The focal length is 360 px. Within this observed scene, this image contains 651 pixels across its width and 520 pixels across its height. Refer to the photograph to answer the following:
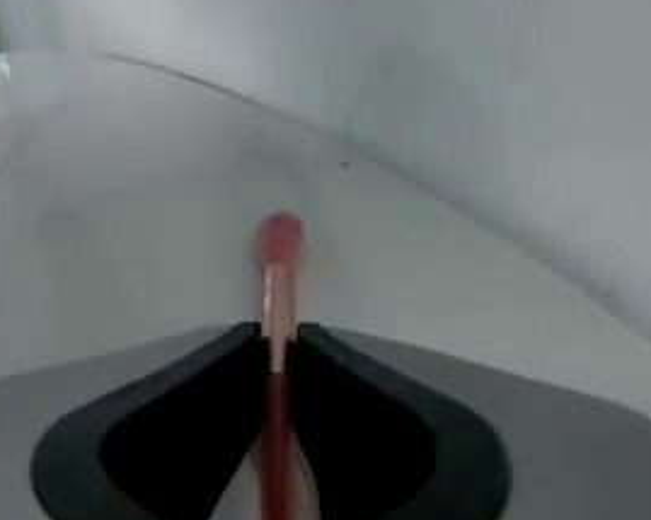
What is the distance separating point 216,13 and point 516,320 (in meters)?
0.264

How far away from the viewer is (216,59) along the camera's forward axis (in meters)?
0.245

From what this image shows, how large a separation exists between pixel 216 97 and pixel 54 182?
5.27 inches

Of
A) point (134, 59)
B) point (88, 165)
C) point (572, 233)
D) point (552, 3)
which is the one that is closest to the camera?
point (552, 3)

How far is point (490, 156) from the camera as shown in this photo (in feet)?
0.522

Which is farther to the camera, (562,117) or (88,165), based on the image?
(88,165)

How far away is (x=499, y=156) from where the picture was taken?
0.156 meters

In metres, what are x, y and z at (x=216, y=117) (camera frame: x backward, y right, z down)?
(-0.233, -0.076, -0.097)

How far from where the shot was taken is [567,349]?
0.483ft

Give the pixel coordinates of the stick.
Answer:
(277, 257)

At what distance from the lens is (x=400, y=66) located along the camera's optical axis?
159mm

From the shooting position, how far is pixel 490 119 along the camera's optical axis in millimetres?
149

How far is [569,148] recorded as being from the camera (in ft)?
0.436

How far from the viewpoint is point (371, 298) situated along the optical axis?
0.151m

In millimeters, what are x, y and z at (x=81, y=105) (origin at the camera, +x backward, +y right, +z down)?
(-241, -201, -117)

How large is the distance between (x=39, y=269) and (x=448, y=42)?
21.3 centimetres

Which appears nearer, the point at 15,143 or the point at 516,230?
the point at 516,230

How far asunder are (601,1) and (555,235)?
3.99 inches
